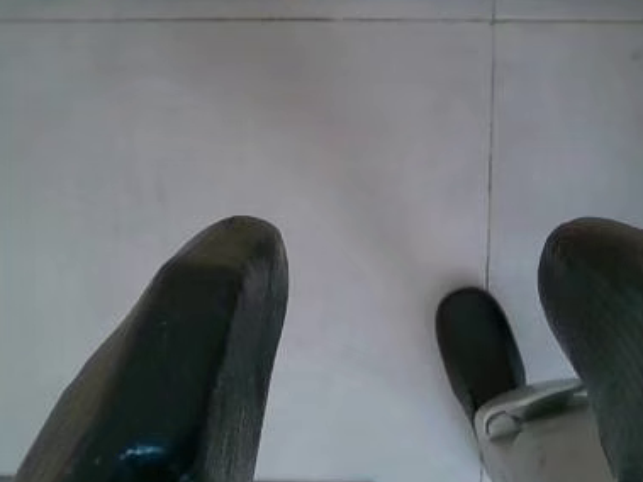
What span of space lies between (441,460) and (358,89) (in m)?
0.377

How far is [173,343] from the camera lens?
0.066 metres

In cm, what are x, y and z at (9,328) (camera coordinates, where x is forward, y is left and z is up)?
(75.1, 33.0, -9.2)

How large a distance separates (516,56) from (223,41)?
298 millimetres

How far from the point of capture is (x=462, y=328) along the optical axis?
0.643m

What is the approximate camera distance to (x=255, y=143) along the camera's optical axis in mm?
694

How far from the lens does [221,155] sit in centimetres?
70.2

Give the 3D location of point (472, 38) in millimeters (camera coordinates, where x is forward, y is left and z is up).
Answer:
(654, -150, 202)

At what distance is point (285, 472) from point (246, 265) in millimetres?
660

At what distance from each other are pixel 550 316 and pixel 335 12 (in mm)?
624

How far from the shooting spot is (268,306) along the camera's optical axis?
91 millimetres

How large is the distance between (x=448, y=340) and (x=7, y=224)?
0.480 metres

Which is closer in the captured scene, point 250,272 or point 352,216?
point 250,272

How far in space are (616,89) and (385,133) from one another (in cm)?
23.0

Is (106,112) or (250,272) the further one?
(106,112)

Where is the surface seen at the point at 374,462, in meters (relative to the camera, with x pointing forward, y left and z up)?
(0.681, -0.053, -0.218)

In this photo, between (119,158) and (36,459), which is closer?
(36,459)

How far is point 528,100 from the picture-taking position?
0.647 metres

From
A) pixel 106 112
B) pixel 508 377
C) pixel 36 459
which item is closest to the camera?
pixel 36 459

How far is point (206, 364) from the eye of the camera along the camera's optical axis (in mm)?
64

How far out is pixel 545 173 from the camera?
647 millimetres

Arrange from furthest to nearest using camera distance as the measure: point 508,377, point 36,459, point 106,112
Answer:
point 106,112
point 508,377
point 36,459

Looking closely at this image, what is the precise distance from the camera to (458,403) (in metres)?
0.667
